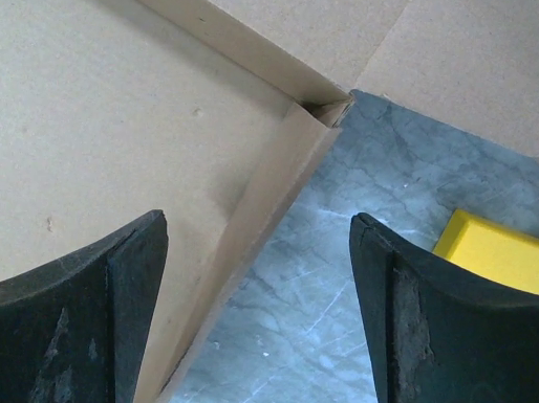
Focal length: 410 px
In this shot, the vertical image direction of the yellow block seen at <512, 259> with respect to the cardboard seen at <462, 21> is down.
versus the cardboard seen at <462, 21>, the yellow block seen at <512, 259> in camera depth: farther
Best lateral move for the gripper to clear the cardboard seen at <462, 21>: left.
As seen in the photo, from the yellow block seen at <512, 259> the gripper is off to the left.
